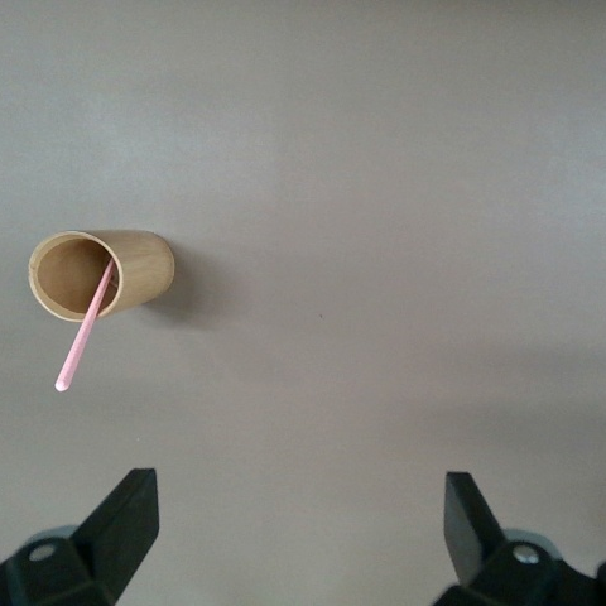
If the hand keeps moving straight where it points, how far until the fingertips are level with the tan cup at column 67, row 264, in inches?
12.3 inches
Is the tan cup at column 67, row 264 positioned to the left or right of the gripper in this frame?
left
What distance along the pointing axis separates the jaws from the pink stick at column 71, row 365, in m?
0.204 meters
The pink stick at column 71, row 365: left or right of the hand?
left
